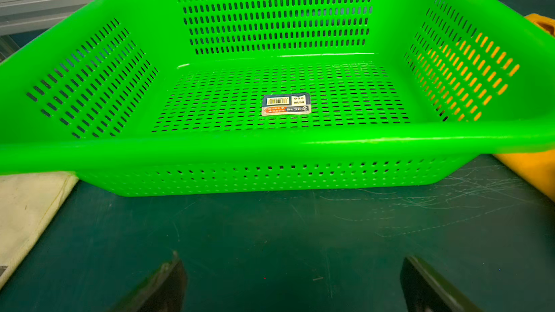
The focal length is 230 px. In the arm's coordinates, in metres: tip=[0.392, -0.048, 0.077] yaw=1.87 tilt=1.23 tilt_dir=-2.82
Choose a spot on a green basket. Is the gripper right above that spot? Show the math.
Green basket: pixel (126, 100)
Going straight down, the gripper lands at: (301, 285)
Offset right in the image: about -0.174 m
Offset up in the image: about 0.145 m
Image right, in the arm's axes = (cos(yaw), sin(yaw)) = (cos(1.87), sin(1.87)) = (-0.295, 0.956)
Image up, in the arm's axes = (-sin(yaw), cos(yaw)) = (-0.956, -0.295)
Move = offset right * image right + offset up * image up = -0.174 * (-0.295, 0.956) + 0.145 * (-0.956, -0.295) = (-0.087, -0.209) m
Goal = tip + move = (0.392, -0.048) + (-0.087, -0.209) = (0.305, -0.257) m
Distance to move = sqrt((-0.087)^2 + (-0.209)^2) = 0.226 m
Lined up (within 0.02 m)? 0.226 >= 0.02, so no
